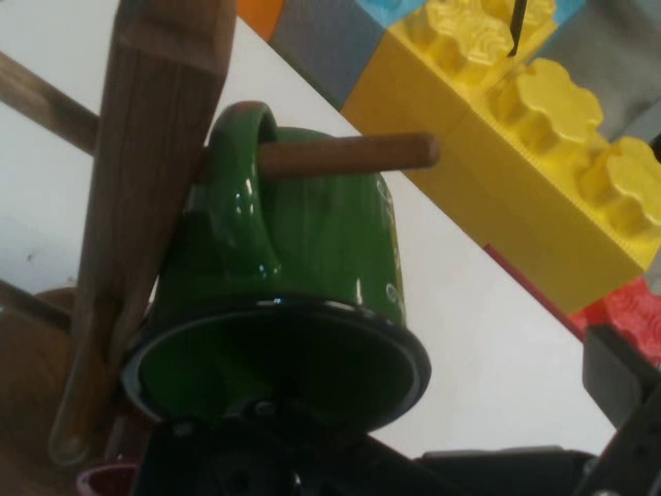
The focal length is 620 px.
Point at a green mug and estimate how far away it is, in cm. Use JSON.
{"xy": [279, 304], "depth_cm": 15.5}
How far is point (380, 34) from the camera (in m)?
0.82
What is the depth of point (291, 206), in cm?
17.5
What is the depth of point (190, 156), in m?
0.15
